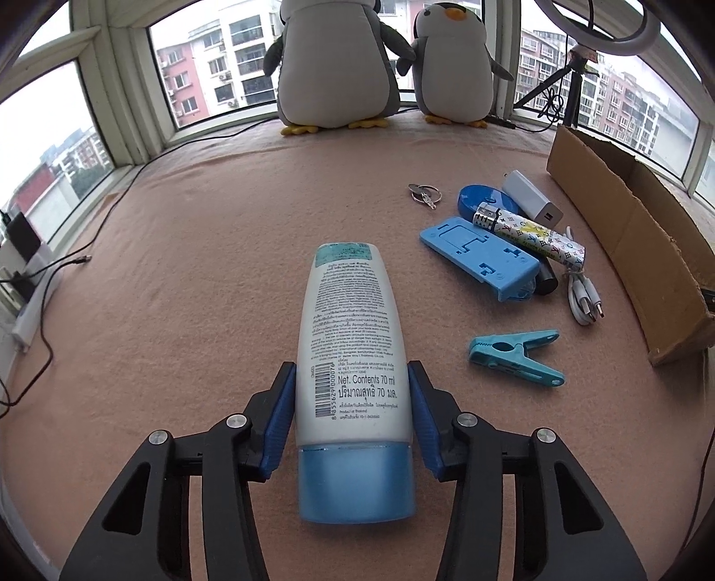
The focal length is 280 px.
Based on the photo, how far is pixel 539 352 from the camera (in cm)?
12.1

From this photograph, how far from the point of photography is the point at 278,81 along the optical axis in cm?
29.1

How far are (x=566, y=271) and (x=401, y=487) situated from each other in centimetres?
17.6

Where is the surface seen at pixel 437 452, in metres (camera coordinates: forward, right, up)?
(0.069, 0.025, -0.046)

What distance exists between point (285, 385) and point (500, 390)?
0.10 m

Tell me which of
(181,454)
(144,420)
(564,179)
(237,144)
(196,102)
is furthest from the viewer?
(196,102)

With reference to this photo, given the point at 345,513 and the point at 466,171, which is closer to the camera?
the point at 345,513

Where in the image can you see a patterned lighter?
(527, 233)

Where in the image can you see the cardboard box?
(626, 233)

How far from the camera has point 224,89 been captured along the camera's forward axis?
37.6 cm

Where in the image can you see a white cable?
[583,300]

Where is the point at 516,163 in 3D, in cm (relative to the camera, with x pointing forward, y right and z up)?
(24.9, 18.9, 15.4)

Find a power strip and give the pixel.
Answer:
[31, 309]

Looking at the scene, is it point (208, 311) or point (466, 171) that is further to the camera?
point (466, 171)

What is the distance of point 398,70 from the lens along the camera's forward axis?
29.5 cm

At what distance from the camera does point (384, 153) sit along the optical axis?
0.861 ft

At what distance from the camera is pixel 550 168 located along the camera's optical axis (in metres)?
0.23

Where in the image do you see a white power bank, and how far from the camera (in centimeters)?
(534,201), 16.2 centimeters

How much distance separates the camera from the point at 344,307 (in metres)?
0.12

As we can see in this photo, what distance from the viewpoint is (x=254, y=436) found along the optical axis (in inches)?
2.79

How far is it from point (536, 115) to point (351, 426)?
61.6 centimetres

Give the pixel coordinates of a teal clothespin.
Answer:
[514,358]

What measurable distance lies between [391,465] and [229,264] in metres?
0.16
